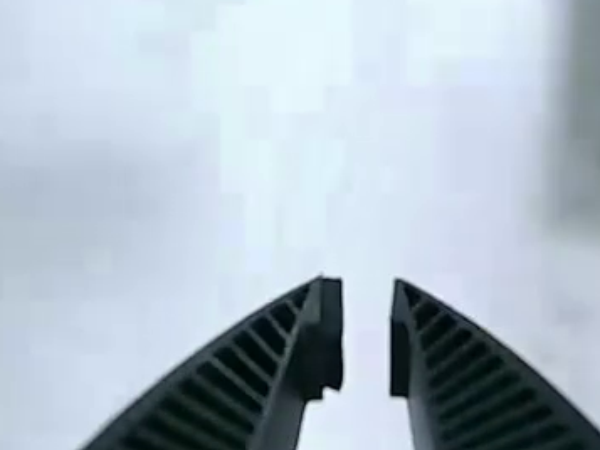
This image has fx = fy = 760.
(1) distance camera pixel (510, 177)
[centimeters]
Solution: approx. 28.1 cm
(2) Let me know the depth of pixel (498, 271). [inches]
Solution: approx. 10.6 in
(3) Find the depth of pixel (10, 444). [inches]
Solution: approx. 10.4 in
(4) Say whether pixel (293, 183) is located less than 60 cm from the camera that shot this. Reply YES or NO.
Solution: YES
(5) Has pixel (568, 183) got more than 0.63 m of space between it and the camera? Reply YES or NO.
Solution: NO
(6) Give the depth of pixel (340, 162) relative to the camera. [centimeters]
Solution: approx. 29.0 cm
